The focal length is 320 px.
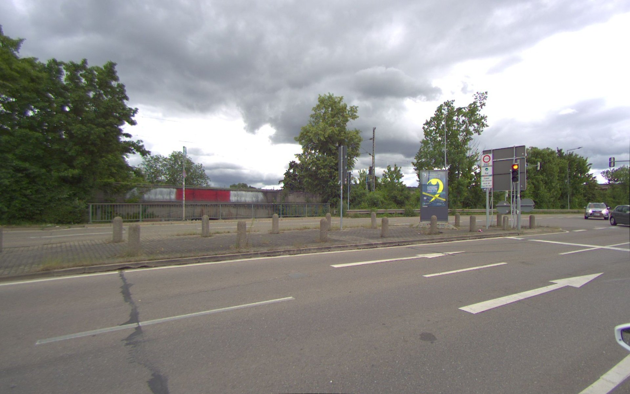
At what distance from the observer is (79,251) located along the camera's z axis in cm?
809

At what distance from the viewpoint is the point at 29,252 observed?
8094 millimetres

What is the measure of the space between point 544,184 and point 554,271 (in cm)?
5635

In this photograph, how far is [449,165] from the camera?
1543 inches

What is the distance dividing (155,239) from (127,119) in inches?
489

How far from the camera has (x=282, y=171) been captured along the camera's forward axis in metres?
47.4

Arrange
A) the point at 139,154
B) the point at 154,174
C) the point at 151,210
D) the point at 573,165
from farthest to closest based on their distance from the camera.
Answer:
the point at 573,165, the point at 154,174, the point at 151,210, the point at 139,154

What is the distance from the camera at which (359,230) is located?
1376cm

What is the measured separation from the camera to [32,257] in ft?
24.7

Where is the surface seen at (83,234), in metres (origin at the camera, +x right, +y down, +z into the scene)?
(-8.93, 1.29, 12.33)

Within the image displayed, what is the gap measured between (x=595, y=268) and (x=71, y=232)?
17.2 m

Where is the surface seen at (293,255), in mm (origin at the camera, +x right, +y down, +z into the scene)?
(-628, 1400, 8384)

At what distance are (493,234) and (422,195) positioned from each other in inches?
162

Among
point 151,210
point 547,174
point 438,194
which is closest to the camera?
point 438,194

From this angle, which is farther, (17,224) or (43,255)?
(17,224)

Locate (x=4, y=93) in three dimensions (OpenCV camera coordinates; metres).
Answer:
(-14.14, -4.58, 14.58)

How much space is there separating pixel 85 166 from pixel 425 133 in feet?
109

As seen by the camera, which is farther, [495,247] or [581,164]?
[581,164]

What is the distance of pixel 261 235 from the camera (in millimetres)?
11750

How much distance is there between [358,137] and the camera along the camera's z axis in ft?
93.8

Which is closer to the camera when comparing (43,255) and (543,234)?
(43,255)

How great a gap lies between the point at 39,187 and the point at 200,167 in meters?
36.5

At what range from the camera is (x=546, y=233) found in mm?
14749
